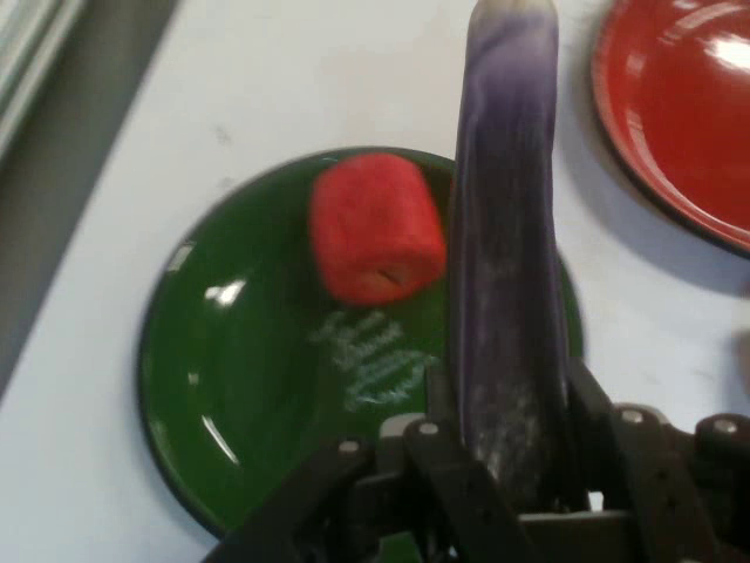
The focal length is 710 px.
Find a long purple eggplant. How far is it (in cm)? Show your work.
Position in the image: (506, 346)
Endpoints: (449, 257), (555, 252)
Size in pixels = sqrt((555 - 449)^2 + (257 - 252)^2) = 106 px
Physical size ≈ 2.6 cm
Distance = focal length * physical size / size in pixels = 710 * 2.6 / 106 = 17.4 cm
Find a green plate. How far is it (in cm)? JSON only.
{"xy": [259, 370], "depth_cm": 37.9}
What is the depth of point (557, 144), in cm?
42.9
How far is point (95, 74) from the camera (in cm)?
46.9
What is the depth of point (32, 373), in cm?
38.6
